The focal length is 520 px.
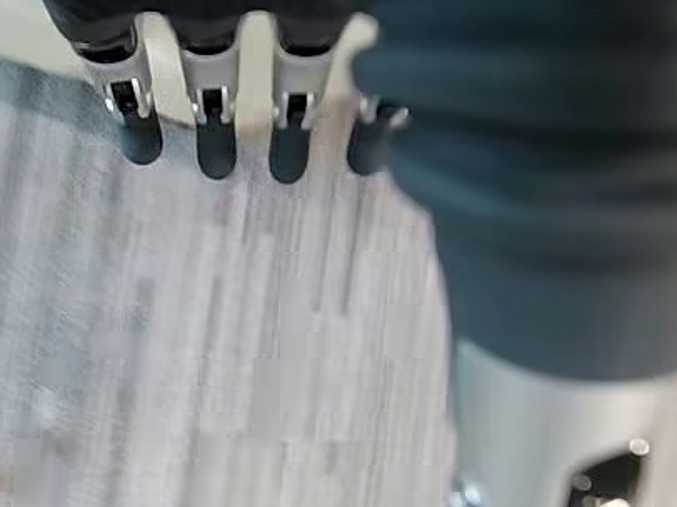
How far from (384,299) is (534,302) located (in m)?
0.940

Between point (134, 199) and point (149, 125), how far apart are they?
0.524 m

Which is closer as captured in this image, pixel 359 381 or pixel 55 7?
pixel 55 7

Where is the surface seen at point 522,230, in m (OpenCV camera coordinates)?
(0.019, -0.002, 0.057)

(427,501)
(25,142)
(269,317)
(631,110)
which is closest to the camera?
(631,110)

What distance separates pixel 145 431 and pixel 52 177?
1.137 ft

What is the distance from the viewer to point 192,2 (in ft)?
0.231

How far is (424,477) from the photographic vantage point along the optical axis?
3.638 ft

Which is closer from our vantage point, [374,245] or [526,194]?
[526,194]

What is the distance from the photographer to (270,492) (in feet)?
2.687

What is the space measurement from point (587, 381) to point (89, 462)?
2.308 ft

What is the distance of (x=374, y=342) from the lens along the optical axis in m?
0.982

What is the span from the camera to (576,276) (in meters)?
0.057

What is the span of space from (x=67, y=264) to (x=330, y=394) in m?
0.492

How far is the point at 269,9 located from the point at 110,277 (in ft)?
2.086

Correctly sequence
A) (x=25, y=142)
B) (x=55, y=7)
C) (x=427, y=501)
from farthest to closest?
(x=427, y=501)
(x=25, y=142)
(x=55, y=7)

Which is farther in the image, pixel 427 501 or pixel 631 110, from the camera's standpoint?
pixel 427 501

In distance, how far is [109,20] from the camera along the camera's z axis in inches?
3.09

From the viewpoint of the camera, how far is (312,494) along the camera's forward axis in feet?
2.895

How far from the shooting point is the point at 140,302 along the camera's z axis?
0.666 metres

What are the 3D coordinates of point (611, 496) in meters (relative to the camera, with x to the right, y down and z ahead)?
(0.033, 0.030, 0.068)

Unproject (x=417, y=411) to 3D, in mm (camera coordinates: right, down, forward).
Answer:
(158, 322, 1085)

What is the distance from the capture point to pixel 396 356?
1028 millimetres
